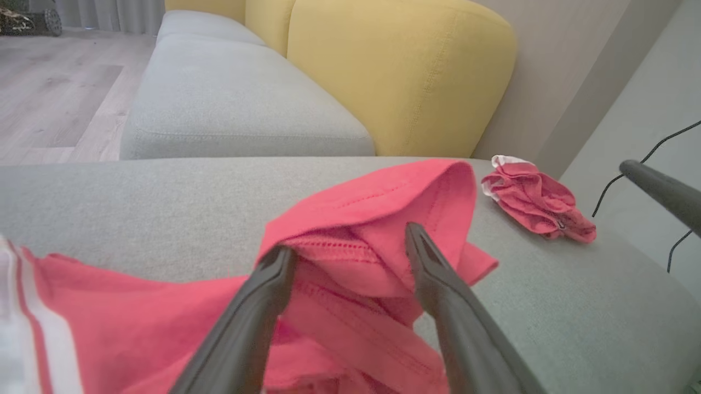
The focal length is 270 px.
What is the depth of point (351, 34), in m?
0.864
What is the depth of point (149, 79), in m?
0.671
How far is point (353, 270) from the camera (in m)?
0.096
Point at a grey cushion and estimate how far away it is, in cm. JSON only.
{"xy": [156, 219], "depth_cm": 25.7}
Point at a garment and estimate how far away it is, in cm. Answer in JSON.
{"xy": [536, 200], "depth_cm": 37.5}
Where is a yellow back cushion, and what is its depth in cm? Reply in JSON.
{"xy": [409, 59], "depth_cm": 65.3}
